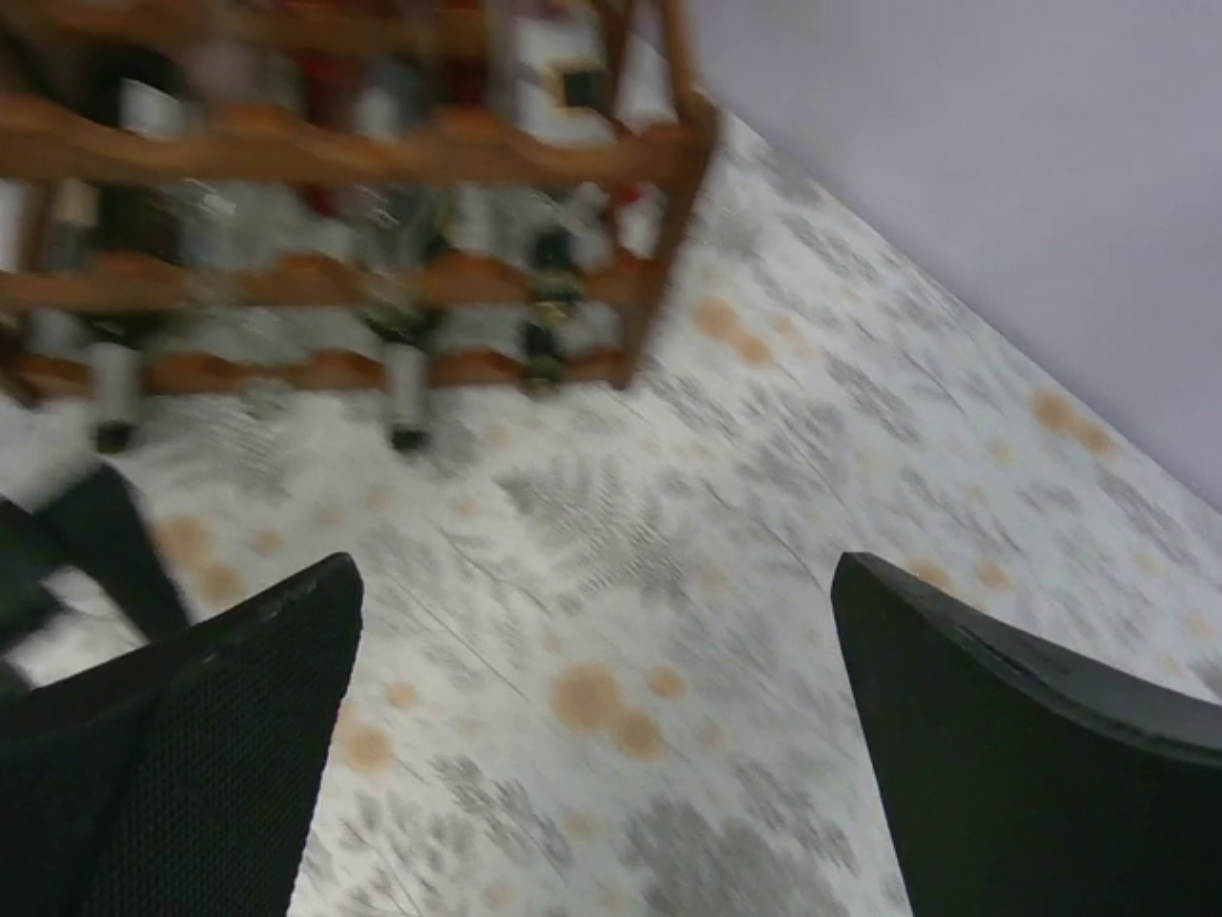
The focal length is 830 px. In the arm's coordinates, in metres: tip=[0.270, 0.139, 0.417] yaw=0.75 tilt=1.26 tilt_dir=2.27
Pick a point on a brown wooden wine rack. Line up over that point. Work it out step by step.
Brown wooden wine rack: pixel (39, 144)
Spot straight below the gripper: (514, 735)
Offset right in the picture ≈ -0.224 m
Offset up in the picture ≈ 0.225 m
Picture right, in the arm's axes = (cos(yaw), sin(yaw)) = (cos(0.75), sin(0.75)) = (0.732, 0.682)
Picture up, in the arm's axes = (-sin(yaw), cos(yaw)) = (-0.682, 0.732)
Move = offset right · picture right + offset up · picture up = -0.224 · (0.732, 0.682) + 0.225 · (-0.682, 0.732) = (-0.317, 0.012) m
New position = tip + move = (0.270, 0.139) + (-0.317, 0.012) = (-0.047, 0.151) m
Length of the move = √((-0.317)² + 0.012²) = 0.317 m
Lined up already (within 0.02 m)? 0.317 ≥ 0.02, so no
